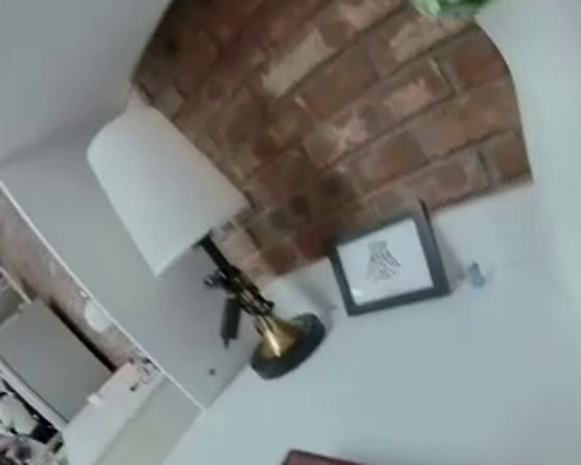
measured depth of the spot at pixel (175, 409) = 901 mm
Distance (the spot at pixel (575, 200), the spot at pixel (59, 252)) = 591 mm
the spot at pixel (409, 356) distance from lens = 290 mm
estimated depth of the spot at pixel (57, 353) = 1882 mm
